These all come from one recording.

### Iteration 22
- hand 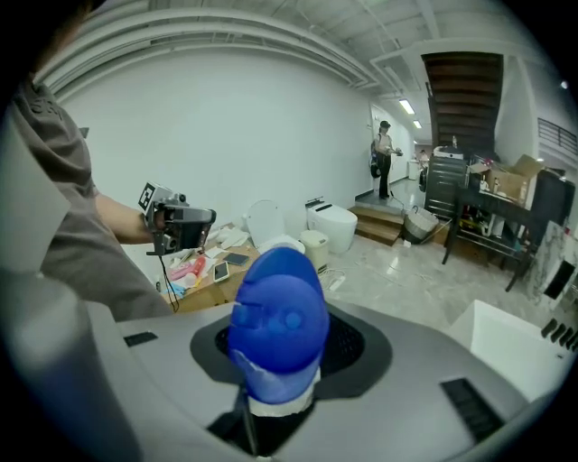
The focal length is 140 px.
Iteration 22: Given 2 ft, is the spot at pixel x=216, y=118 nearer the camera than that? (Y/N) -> N
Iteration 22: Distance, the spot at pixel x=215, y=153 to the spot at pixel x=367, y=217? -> 7.2 ft

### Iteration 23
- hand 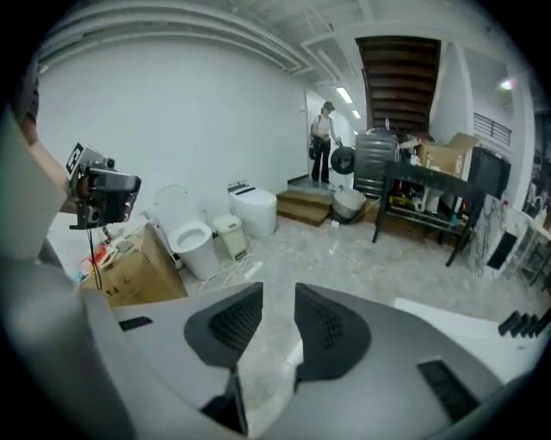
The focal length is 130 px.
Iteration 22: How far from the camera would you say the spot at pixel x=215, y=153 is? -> 3.3 ft
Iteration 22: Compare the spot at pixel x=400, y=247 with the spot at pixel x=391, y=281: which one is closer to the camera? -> the spot at pixel x=391, y=281
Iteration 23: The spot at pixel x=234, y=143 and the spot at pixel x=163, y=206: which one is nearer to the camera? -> the spot at pixel x=163, y=206
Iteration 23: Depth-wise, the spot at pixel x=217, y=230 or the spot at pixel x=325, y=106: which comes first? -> the spot at pixel x=217, y=230
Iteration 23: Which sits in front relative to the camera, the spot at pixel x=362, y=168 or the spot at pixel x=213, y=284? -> the spot at pixel x=213, y=284
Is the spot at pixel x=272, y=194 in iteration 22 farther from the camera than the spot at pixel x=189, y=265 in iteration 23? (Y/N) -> Y
